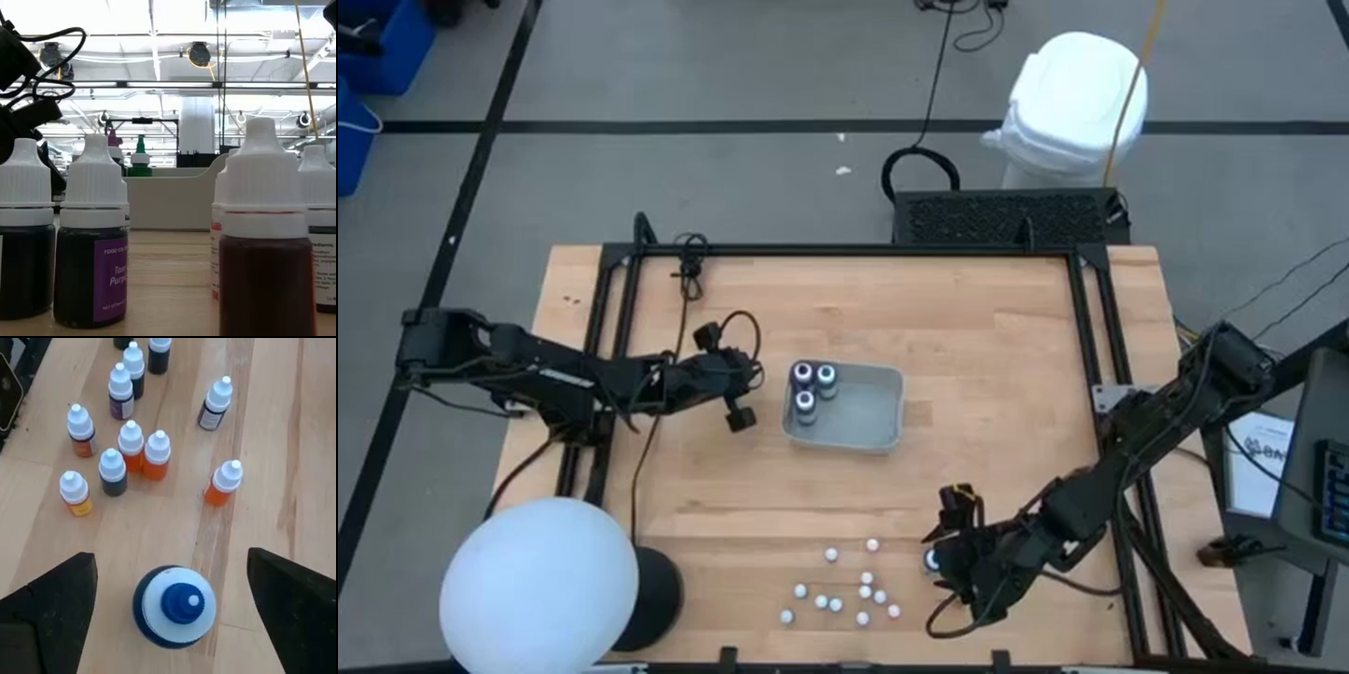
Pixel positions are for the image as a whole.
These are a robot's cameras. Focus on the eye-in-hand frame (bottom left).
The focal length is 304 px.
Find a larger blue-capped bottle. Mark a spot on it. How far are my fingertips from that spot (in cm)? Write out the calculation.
Where the fingertips would meet: pixel (173, 559), depth ~ 10.9 cm
Larger blue-capped bottle: pixel (175, 606), depth ~ 10.6 cm
Ahead = object depth - fingertip depth = 10.6 - 10.9 = -0.3 cm
Right of the fingertips ~ 0.1 cm
Down from the fingertips ~ 1.6 cm
Straight-line distance = sqrt(ahead**2 + right**2 + down**2) = sqrt((-0.3)**2 + 0.1**2 + 1.6**2) = 1.6 cm
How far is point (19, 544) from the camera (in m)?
0.211
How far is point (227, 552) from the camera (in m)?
0.215
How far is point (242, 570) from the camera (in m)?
0.211
